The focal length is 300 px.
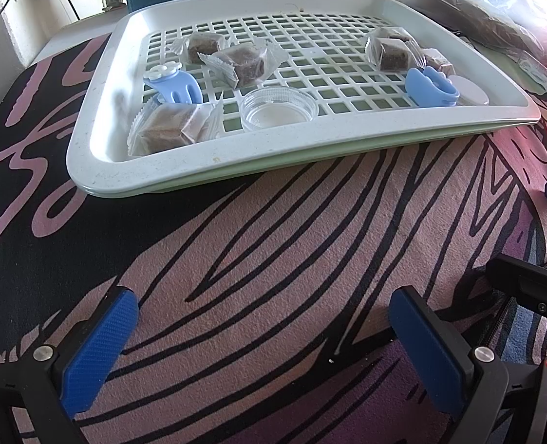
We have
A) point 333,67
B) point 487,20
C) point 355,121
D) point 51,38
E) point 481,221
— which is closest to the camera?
point 355,121

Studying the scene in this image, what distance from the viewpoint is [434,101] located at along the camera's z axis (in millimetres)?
155

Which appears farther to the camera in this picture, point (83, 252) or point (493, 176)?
point (493, 176)

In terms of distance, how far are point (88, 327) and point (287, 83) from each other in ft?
0.568

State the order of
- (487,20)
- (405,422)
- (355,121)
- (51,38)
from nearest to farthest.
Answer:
(405,422) → (355,121) → (487,20) → (51,38)

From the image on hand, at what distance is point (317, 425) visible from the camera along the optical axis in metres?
0.088

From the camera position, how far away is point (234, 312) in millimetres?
112

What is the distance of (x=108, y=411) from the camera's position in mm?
85

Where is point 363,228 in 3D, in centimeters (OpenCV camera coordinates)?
(4.2, 0.3, 13.4)

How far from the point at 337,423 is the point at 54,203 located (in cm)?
17.4

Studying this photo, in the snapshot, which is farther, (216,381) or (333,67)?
(333,67)

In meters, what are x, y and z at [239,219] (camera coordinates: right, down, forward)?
(-0.015, -0.001, 0.135)

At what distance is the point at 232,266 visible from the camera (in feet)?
0.402

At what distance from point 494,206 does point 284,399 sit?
153mm

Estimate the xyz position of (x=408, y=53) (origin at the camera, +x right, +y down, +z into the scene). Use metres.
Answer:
(0.103, -0.124, 0.182)

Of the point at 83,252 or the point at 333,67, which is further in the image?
the point at 333,67

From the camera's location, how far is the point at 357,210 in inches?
5.48

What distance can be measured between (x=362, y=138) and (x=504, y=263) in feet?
0.281

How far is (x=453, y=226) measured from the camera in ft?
0.443

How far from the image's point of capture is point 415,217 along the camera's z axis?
138 millimetres

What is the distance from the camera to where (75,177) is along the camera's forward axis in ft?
0.333

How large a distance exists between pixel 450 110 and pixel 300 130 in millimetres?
84

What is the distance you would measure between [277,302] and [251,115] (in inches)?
3.88
